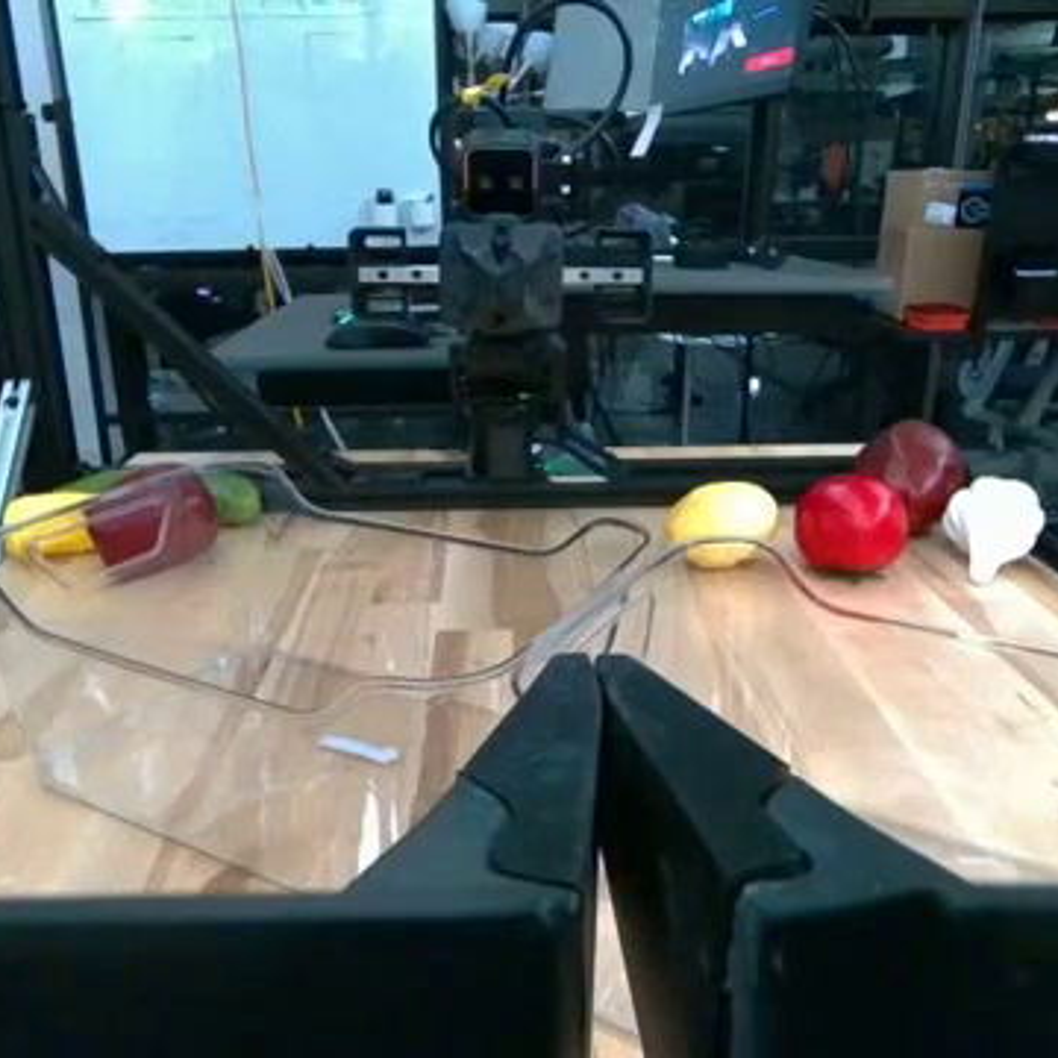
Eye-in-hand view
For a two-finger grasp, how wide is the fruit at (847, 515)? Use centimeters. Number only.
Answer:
6.9
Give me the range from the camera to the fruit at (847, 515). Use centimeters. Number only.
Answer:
60.9
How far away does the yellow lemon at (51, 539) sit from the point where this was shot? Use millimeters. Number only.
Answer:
647
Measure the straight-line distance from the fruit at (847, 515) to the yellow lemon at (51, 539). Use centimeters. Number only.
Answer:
52.9
